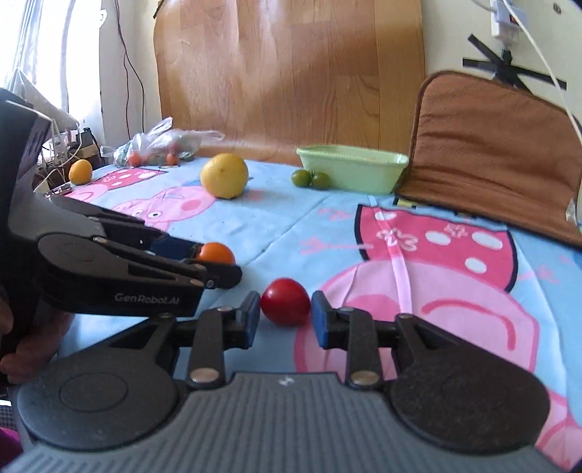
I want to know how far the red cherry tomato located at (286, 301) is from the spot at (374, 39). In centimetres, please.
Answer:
48.1
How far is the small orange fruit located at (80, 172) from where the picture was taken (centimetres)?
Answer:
49.0
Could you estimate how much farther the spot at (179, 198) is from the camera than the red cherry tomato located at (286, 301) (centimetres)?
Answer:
22.0
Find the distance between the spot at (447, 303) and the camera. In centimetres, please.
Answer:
16.4
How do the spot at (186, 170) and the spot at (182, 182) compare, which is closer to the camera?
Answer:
spot at (182, 182)
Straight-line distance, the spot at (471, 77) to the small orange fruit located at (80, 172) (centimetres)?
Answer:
82.9
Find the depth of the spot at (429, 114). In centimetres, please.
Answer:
40.4
